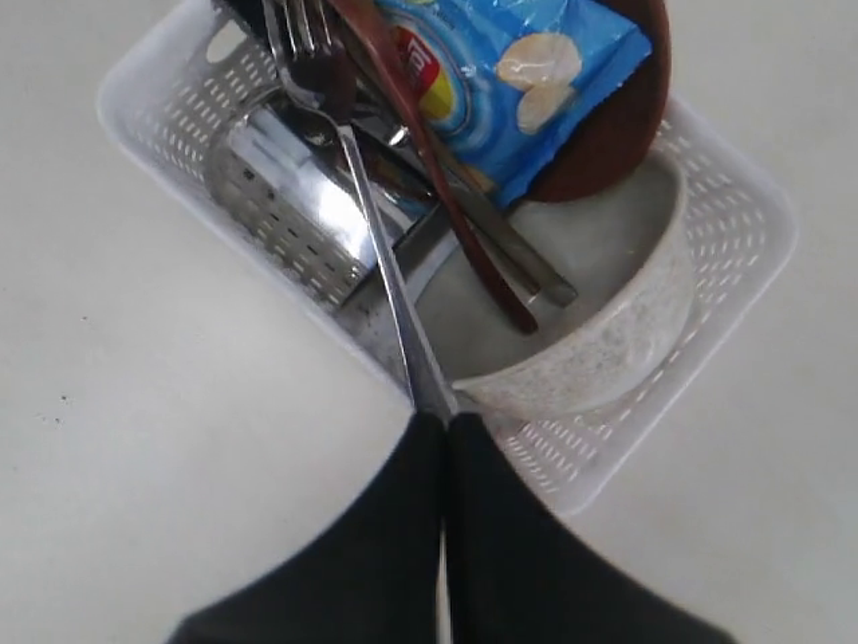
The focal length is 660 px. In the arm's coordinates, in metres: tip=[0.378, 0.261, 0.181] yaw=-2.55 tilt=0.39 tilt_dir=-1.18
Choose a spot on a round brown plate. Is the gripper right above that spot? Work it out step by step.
Round brown plate: pixel (611, 128)
Going straight down, the gripper lands at: (400, 402)
Offset right in the image ≈ 0.074 m
Offset up in the image ≈ 0.100 m
Image right, in the arm's axes = (cos(yaw), sin(yaw)) = (cos(-2.55), sin(-2.55)) = (-0.830, -0.558)
Image up, in the arm's axes = (-sin(yaw), cos(yaw)) = (0.558, -0.830)
Move = offset right × image right + offset up × image up = 0.074 × (-0.830, -0.558) + 0.100 × (0.558, -0.830) = (-0.006, -0.124) m
Goal = tip + move = (0.378, 0.261) + (-0.006, -0.124) = (0.372, 0.137) m
Length of the move = √((-0.006)² + (-0.124)²) = 0.124 m
Lined up (within 0.02 m)? 0.124 ≥ 0.02, so no
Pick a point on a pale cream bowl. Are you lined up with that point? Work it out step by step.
Pale cream bowl: pixel (603, 357)
Going straight down, the gripper lands at: (400, 402)
Offset right in the image ≈ 0.064 m
Offset up in the image ≈ 0.018 m
Image right, in the arm's axes = (cos(yaw), sin(yaw)) = (cos(-2.55), sin(-2.55)) = (-0.830, -0.558)
Image up, in the arm's axes = (-sin(yaw), cos(yaw)) = (0.558, -0.830)
Move = offset right × image right + offset up × image up = 0.064 × (-0.830, -0.558) + 0.018 × (0.558, -0.830) = (-0.043, -0.051) m
Goal = tip + move = (0.378, 0.261) + (-0.043, -0.051) = (0.335, 0.210) m
Length of the move = √((-0.043)² + (-0.051)²) = 0.067 m
Lined up (within 0.02 m)? 0.067 ≥ 0.02, so no
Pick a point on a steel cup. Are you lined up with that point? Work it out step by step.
Steel cup: pixel (288, 181)
Going straight down, the gripper lands at: (400, 402)
Offset right in the image ≈ -0.042 m
Offset up in the image ≈ 0.080 m
Image right, in the arm's axes = (cos(yaw), sin(yaw)) = (cos(-2.55), sin(-2.55)) = (-0.830, -0.558)
Image up, in the arm's axes = (-sin(yaw), cos(yaw)) = (0.558, -0.830)
Move = offset right × image right + offset up × image up = -0.042 × (-0.830, -0.558) + 0.080 × (0.558, -0.830) = (0.080, -0.043) m
Goal = tip + move = (0.378, 0.261) + (0.080, -0.043) = (0.458, 0.218) m
Length of the move = √(0.080² + (-0.043)²) = 0.091 m
Lined up (within 0.02 m)? 0.091 ≥ 0.02, so no
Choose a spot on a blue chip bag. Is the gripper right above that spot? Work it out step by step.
Blue chip bag: pixel (510, 69)
Going straight down, the gripper lands at: (400, 402)
Offset right in the image ≈ 0.032 m
Offset up in the image ≈ 0.111 m
Image right, in the arm's axes = (cos(yaw), sin(yaw)) = (cos(-2.55), sin(-2.55)) = (-0.830, -0.558)
Image up, in the arm's axes = (-sin(yaw), cos(yaw)) = (0.558, -0.830)
Move = offset right × image right + offset up × image up = 0.032 × (-0.830, -0.558) + 0.111 × (0.558, -0.830) = (0.035, -0.110) m
Goal = tip + move = (0.378, 0.261) + (0.035, -0.110) = (0.413, 0.151) m
Length of the move = √(0.035² + (-0.110)²) = 0.115 m
Lined up (within 0.02 m)? 0.115 ≥ 0.02, so no
